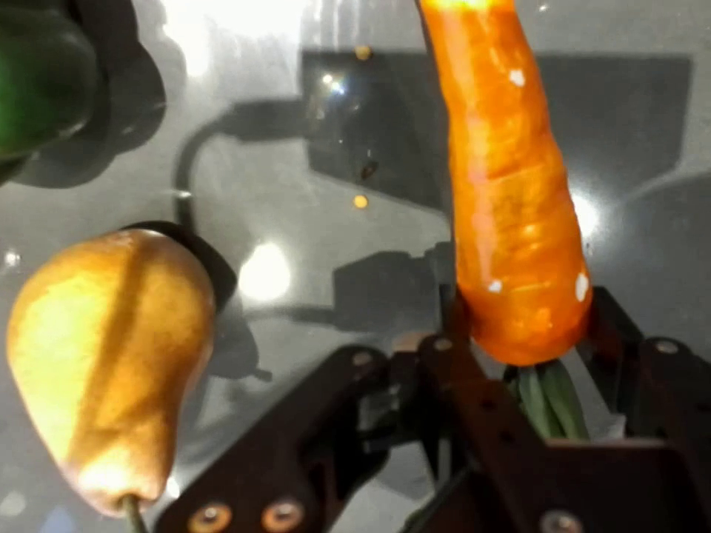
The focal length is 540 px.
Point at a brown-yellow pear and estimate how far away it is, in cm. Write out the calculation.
Location: (112, 363)
Edge pixels: (62, 475), (146, 230)
Size in pixels = sqrt((146 - 62)**2 + (475 - 230)**2) = 259 px
True size ~ 8.3 cm
Distance = focal length * true size / size in pixels = 540 * 8.3 / 259 = 17.3 cm
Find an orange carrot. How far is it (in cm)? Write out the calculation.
Location: (504, 170)
Edge pixels: (452, 226), (574, 210)
Size in pixels = sqrt((574 - 452)**2 + (226 - 210)**2) = 123 px
True size ~ 3.4 cm
Distance = focal length * true size / size in pixels = 540 * 3.4 / 123 = 14.9 cm
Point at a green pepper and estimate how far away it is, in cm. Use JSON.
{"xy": [15, 89], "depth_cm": 13.0}
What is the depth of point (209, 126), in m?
0.208
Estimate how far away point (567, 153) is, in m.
0.232
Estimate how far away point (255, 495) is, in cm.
8.2
